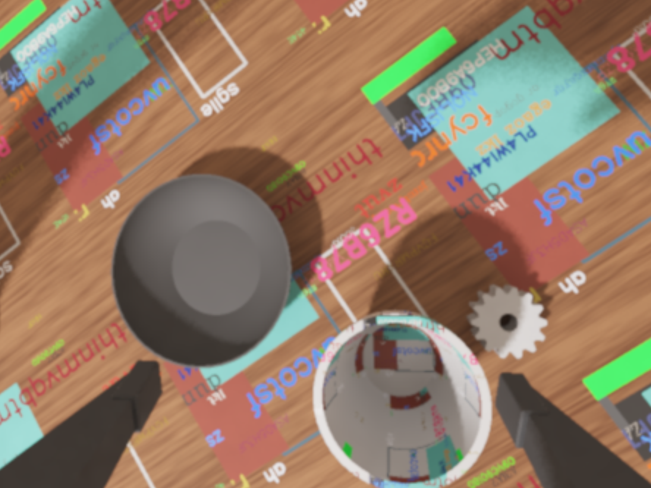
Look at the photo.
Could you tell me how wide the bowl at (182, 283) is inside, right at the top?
12 centimeters
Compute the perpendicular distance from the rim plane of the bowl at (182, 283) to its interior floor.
3 centimeters
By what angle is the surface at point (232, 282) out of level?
0°
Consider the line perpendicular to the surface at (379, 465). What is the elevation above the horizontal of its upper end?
5°
